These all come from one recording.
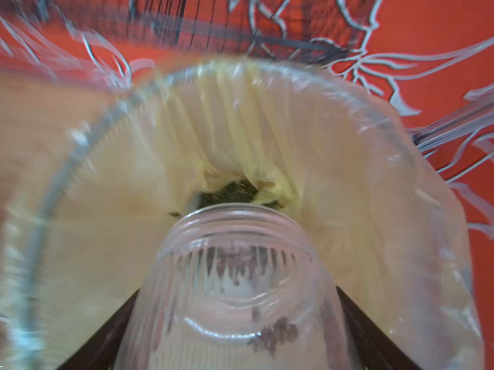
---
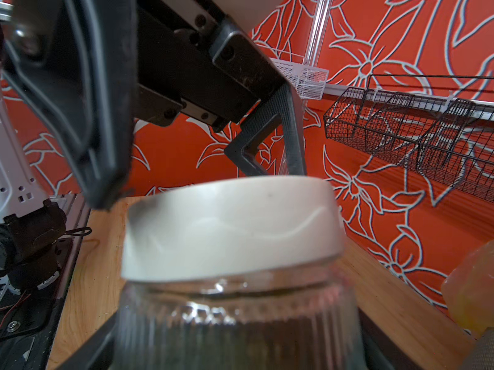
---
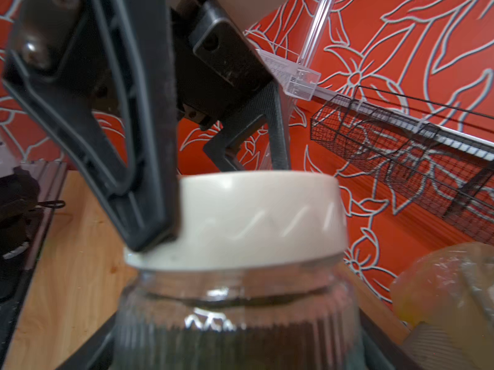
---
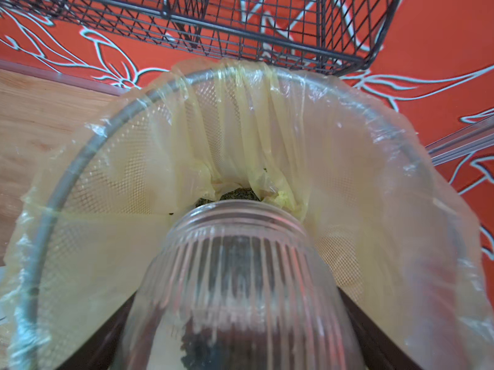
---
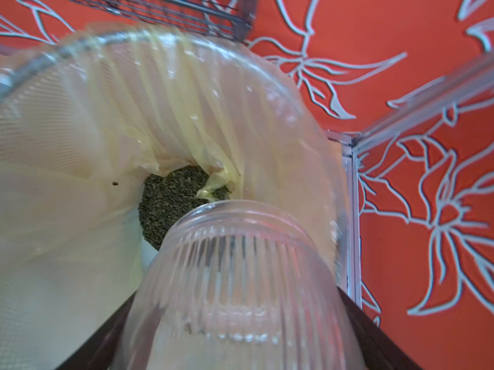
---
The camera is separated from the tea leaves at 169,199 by 36 centimetres.
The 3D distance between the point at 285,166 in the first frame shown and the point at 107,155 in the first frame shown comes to 16 centimetres.
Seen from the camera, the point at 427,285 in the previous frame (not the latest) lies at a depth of 12 centimetres.
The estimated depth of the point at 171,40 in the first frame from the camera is 34 centimetres.
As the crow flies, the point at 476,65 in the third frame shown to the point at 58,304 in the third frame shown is 86 centimetres.
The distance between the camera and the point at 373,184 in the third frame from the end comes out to 61 centimetres.
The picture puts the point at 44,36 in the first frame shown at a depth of 36 centimetres.
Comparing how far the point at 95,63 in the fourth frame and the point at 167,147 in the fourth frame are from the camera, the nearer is the point at 167,147 in the fourth frame.
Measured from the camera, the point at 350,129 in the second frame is 65 centimetres away.
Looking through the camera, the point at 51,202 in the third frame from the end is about 45 centimetres away.
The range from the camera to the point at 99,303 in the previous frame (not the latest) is 13 centimetres.
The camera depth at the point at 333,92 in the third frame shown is 69 centimetres.
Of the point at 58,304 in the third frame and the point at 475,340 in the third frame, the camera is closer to the point at 475,340 in the third frame.
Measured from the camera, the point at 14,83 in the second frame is 7 centimetres away.
